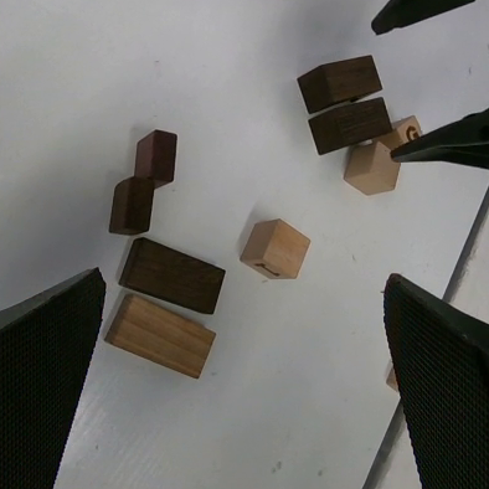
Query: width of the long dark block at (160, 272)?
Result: 0.029m
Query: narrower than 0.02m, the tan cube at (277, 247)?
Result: No
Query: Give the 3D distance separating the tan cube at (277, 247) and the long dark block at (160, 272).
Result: 0.076m
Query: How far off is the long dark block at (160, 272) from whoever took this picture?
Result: 0.284m
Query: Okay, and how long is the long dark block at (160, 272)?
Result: 0.060m
